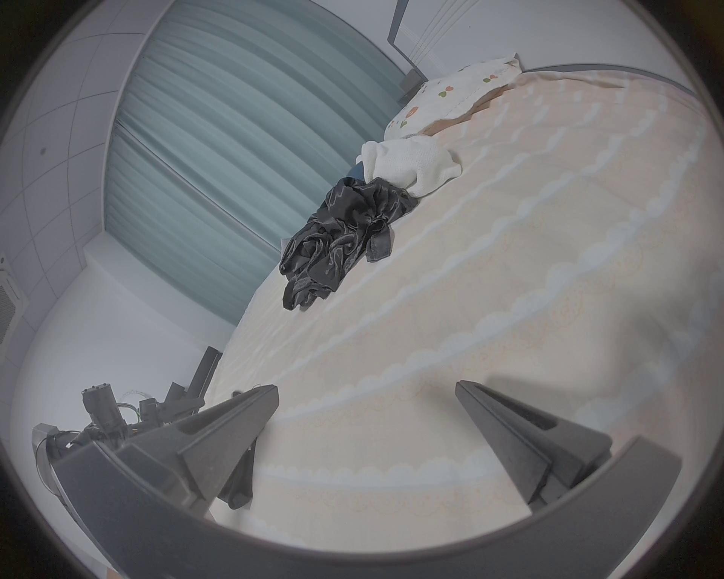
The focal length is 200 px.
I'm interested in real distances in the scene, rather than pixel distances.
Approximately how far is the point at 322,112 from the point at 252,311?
138.6 cm

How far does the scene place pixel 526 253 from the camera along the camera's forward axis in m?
0.118

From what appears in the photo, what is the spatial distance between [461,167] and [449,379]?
0.962 ft

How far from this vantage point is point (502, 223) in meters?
0.147

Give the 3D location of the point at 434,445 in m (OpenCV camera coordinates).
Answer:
(0.044, 0.095, 0.096)

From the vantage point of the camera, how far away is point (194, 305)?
2.216m

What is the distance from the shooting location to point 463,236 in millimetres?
178

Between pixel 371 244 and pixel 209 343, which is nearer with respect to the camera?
pixel 371 244

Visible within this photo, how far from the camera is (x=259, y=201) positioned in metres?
1.430

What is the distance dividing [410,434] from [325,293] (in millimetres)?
269

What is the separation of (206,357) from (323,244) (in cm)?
276.5

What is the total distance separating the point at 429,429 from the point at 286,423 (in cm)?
20.3

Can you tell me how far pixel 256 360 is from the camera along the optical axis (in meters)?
0.464

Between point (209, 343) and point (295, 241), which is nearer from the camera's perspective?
point (295, 241)

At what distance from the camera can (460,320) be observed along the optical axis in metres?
0.134

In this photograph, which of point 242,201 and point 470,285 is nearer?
point 470,285

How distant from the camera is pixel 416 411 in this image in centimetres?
12.0

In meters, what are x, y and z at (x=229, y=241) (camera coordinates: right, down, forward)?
(-1.296, -0.476, 1.659)

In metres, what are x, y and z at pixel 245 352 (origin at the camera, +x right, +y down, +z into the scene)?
(-0.423, 0.226, 0.629)

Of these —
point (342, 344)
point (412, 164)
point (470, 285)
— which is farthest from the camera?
point (412, 164)

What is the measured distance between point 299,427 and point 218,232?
6.704 ft

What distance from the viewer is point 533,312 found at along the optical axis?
0.096 meters

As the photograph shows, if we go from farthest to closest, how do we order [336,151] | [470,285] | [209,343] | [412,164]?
[209,343] > [336,151] > [412,164] > [470,285]
